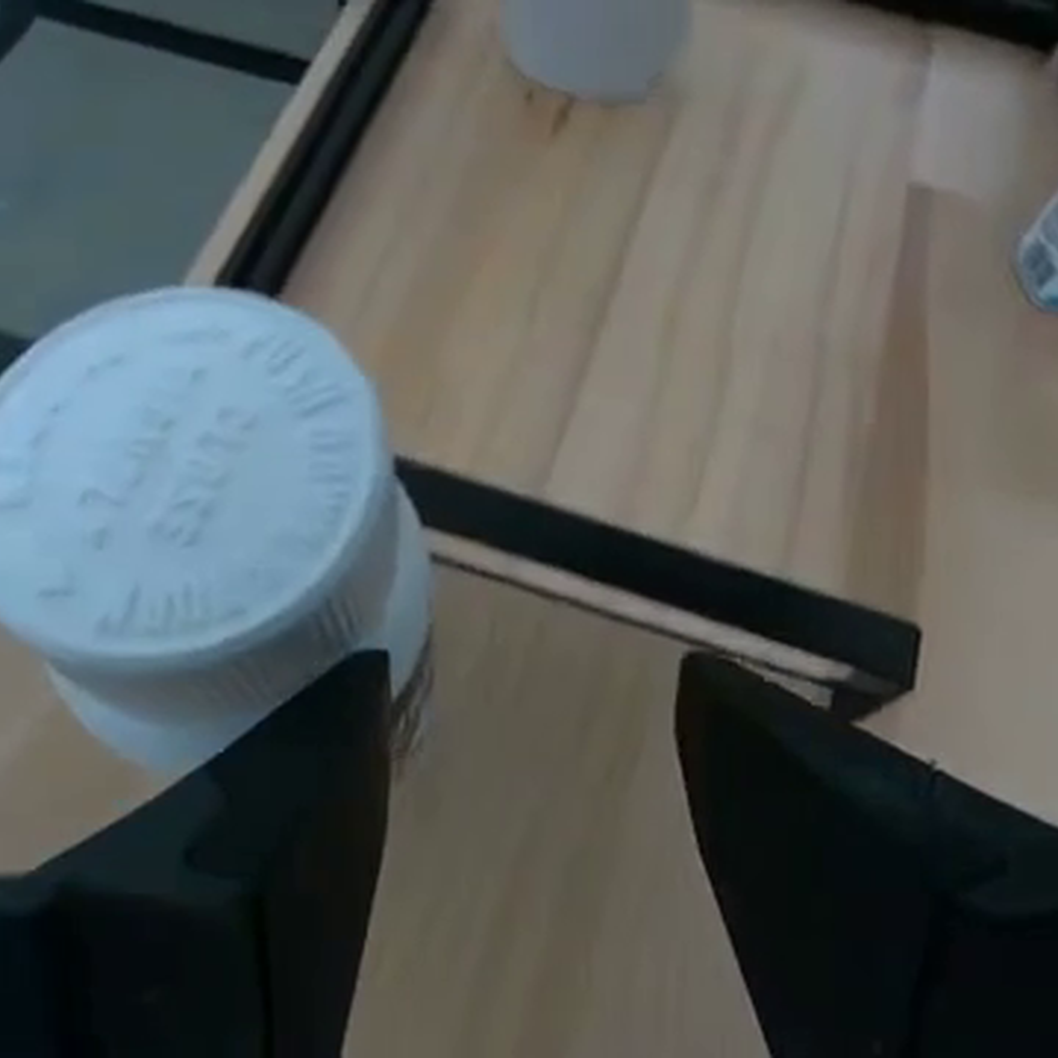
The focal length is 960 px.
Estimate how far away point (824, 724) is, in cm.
8.6
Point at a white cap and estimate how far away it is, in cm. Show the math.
Location: (174, 524)
Edges: (10, 630), (363, 375)
Apparent span = sqrt((363 - 10)^2 + (630 - 375)^2) = 435 px
Physical span ≈ 4.2 cm
Distance = focal length * physical span / apparent span = 960 * 4.2 / 435 = 9.3 cm
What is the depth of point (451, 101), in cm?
45.3
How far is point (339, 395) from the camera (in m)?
0.097
